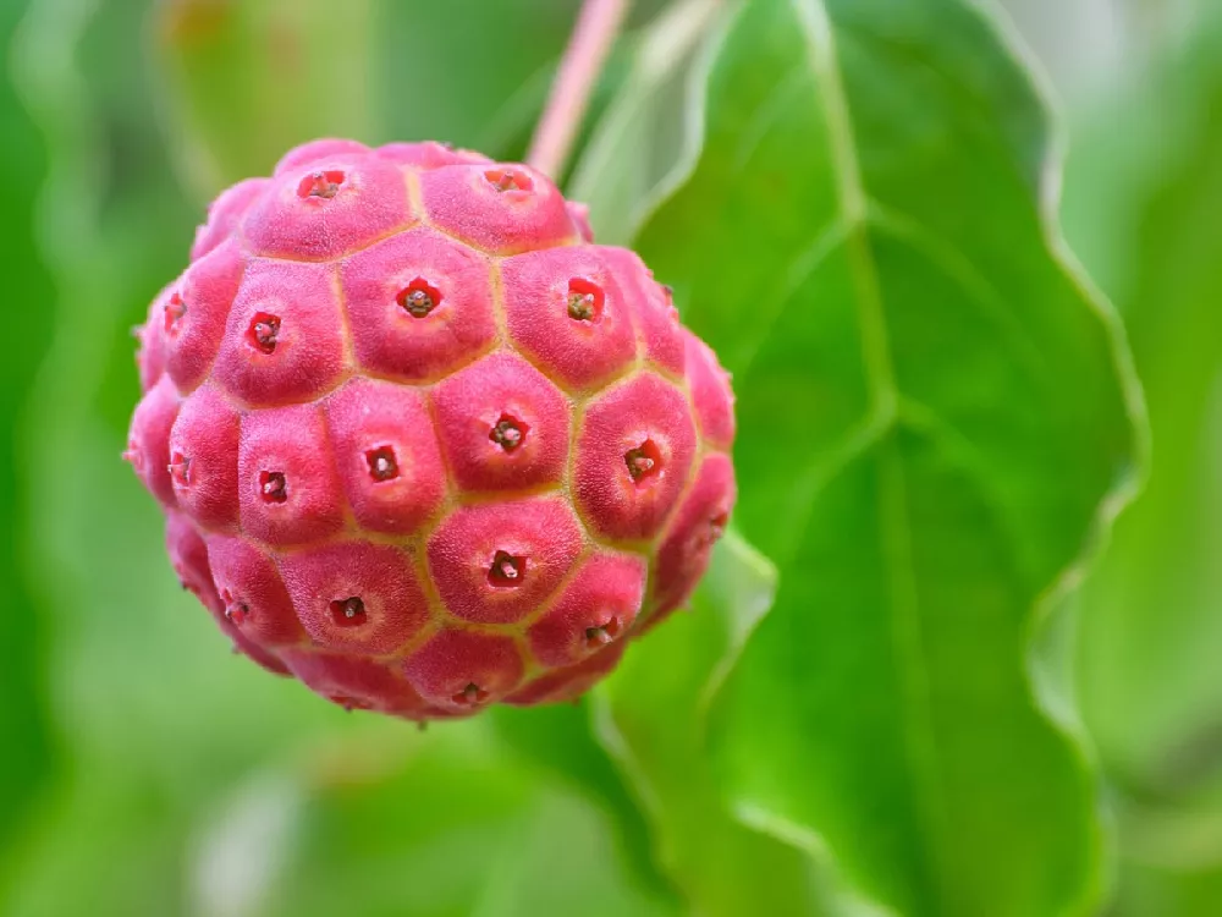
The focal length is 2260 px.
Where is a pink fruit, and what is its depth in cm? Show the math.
Position in the image: (429, 433)
Endpoints: (190, 267), (678, 604)
Size in the image = √((678 - 190)² + (604 - 267)²) = 593 px
Actual size ≈ 2.1 cm
Distance = focal length · actual size / size in the image = 2260 · 2.1 / 593 = 8.0 cm
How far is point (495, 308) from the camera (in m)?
0.08
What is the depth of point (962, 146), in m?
0.10
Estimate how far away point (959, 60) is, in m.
0.10
